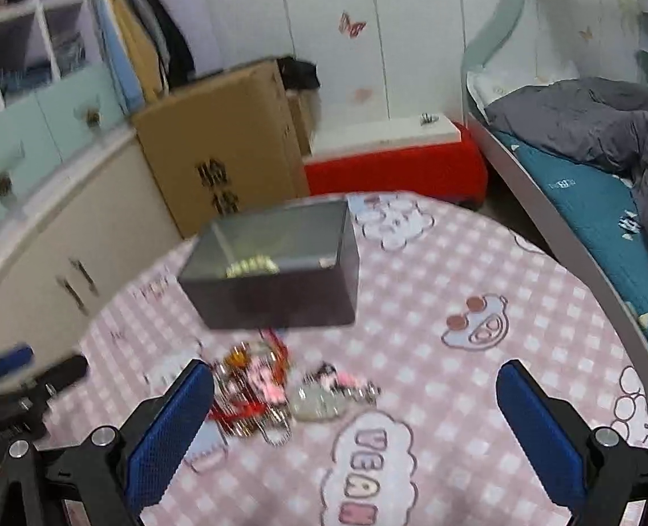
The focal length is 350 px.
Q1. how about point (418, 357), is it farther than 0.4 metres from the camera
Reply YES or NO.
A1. NO

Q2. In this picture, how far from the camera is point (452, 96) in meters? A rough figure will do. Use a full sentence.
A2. The camera is separated from point (452, 96) by 1.5 metres.

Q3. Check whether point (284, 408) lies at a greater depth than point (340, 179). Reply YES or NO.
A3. NO

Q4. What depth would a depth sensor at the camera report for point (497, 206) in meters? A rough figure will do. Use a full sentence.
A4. The range from the camera to point (497, 206) is 1.5 metres.

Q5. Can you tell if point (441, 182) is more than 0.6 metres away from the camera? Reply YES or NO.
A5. YES

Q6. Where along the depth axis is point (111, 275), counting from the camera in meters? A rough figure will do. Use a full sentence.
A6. In this image, the depth of point (111, 275) is roughly 0.9 metres.

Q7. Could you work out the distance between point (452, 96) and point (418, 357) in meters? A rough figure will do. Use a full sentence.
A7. The real-world distance between point (452, 96) and point (418, 357) is approximately 1.6 metres.

